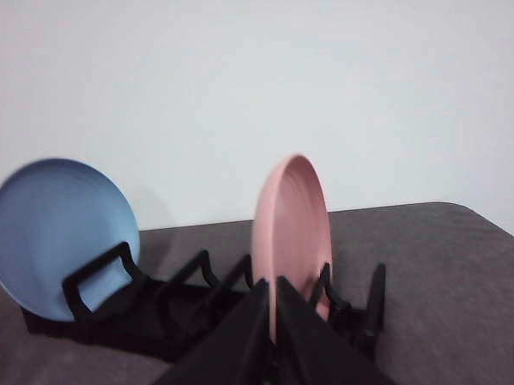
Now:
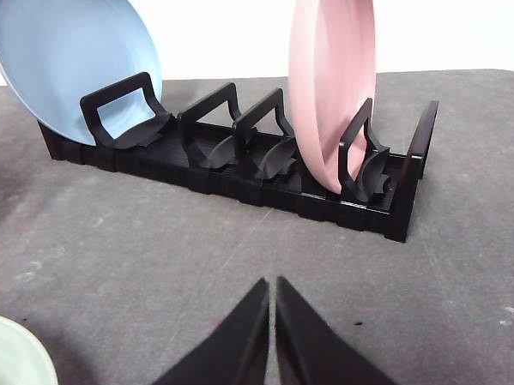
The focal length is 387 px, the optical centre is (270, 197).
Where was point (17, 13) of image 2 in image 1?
[8, 208]
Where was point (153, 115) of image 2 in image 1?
[130, 279]
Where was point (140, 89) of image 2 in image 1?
[118, 257]
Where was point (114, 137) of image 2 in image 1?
[92, 310]
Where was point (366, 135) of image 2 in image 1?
[328, 294]
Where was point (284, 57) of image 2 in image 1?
[251, 204]
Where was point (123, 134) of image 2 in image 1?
[101, 304]
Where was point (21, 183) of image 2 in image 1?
out of view
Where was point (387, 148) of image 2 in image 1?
[348, 304]
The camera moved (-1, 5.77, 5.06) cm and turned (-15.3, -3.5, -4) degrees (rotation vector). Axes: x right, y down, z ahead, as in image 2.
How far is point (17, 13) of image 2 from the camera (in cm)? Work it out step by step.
In image 1: (8, 208)
Lens distortion: small
Without the rotation = (8, 208) rotated by (15.3, 3.5, 4) degrees = (36, 87)
Disparity in y = 87 - 13 = 74 px
Pixels from centre = 87 - 197 = -110 px
Depth = (focal length · move down - pixels from centre · move ahead) / disparity = (387 · 5.77 - (-110) · 5.06) / 74 = (2232.99 - (-556.6)) / 74 = 2789.59 / 74 = 37.7 cm
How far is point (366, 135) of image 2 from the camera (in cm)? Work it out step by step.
In image 1: (328, 294)
Lens distortion: small
Without the rotation = (328, 294) rotated by (15.3, 3.5, 4) degrees = (347, 194)
Disparity in y = 194 - 135 = 59 px
Pixels from centre = 194 - 197 = -3 px
Depth = (focal length · move down - pixels from centre · move ahead) / disparity = (387 · 5.77 - (-3) · 5.06) / 59 = (2232.99 - (-15.18)) / 59 = 2248.17 / 59 = 38.1 cm
